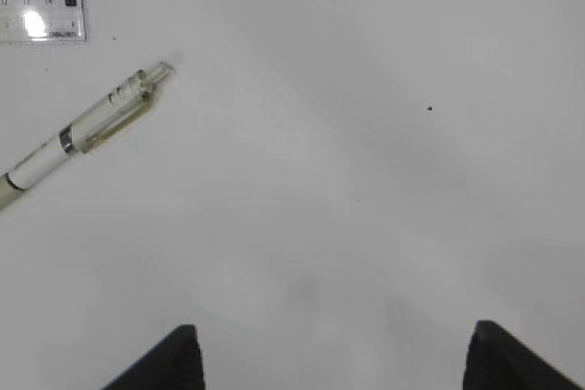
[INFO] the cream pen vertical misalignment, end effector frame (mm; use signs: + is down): -20
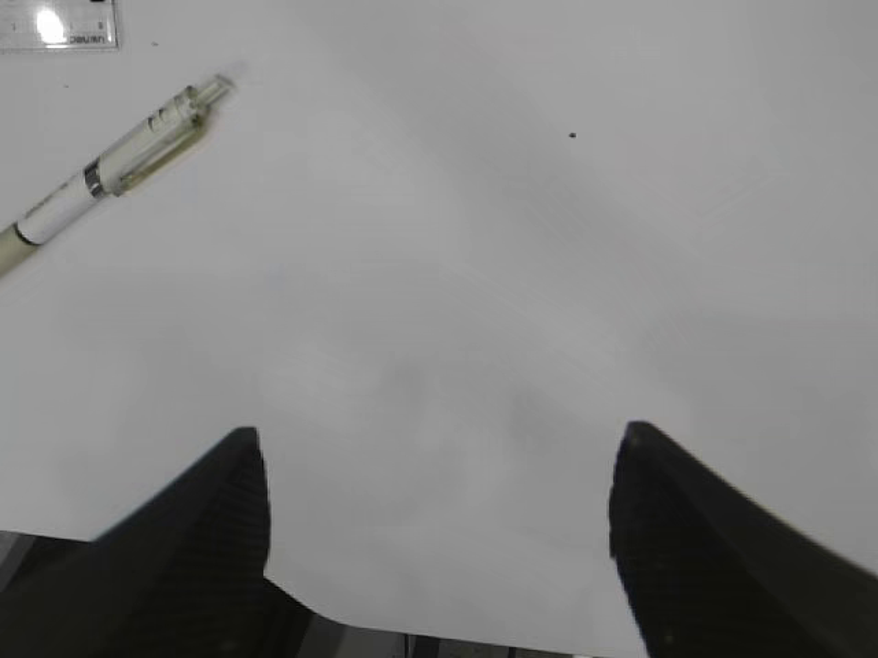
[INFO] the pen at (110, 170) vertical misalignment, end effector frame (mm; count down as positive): -16
